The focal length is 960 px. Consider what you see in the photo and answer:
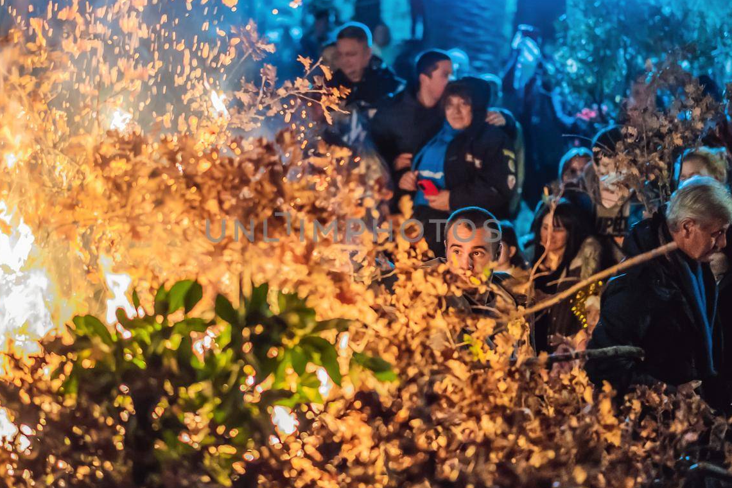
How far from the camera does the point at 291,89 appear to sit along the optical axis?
497 cm

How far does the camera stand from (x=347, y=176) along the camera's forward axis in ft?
8.11

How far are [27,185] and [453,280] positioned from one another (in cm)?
239

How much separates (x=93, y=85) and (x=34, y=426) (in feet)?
14.8

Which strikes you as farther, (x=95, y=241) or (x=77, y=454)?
(x=95, y=241)

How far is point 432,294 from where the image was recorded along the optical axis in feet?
7.82

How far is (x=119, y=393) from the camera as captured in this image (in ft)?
6.12

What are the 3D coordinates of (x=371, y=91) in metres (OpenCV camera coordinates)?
(0.04, -1.01, 6.35)

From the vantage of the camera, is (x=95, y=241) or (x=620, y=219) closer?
(x=95, y=241)

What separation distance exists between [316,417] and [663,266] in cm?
215

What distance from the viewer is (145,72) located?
6238mm

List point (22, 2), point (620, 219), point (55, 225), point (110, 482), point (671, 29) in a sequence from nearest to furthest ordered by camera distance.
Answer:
point (110, 482), point (55, 225), point (620, 219), point (22, 2), point (671, 29)

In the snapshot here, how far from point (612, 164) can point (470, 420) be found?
129 inches

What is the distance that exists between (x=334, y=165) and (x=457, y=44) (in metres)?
9.22

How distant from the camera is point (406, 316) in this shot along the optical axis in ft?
7.60

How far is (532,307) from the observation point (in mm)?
2649

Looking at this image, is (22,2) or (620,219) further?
(22,2)

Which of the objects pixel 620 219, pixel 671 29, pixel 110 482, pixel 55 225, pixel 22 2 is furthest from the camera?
pixel 671 29

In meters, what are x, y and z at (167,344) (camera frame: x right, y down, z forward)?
(-0.40, 0.20, 1.91)

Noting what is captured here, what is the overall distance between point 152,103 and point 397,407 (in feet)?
18.4

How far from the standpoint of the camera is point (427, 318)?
7.66 ft

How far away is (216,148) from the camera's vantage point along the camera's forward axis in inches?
92.9

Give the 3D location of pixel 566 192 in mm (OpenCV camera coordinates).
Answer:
(1093, -282, 5248)
